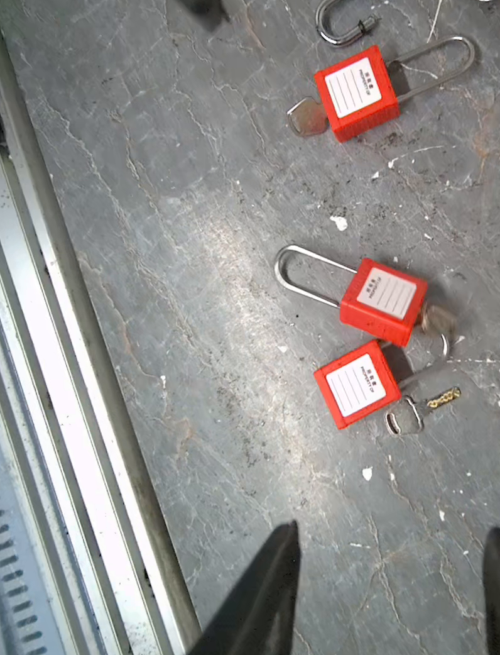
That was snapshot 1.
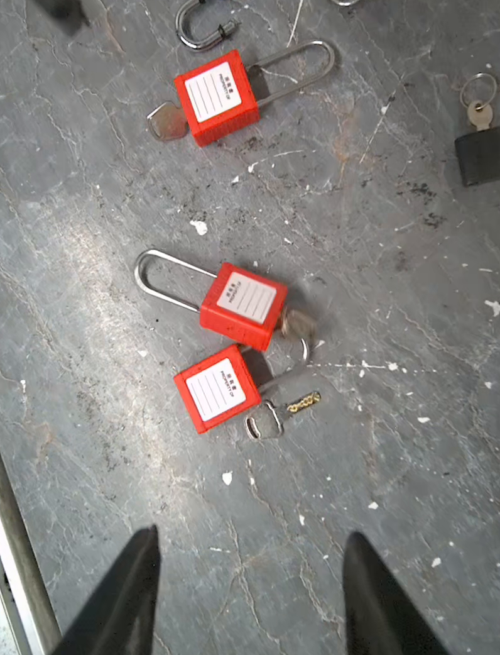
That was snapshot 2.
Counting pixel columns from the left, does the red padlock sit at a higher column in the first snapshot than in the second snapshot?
Yes

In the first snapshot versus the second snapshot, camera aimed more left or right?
Left

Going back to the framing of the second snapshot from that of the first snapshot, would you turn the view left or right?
Right

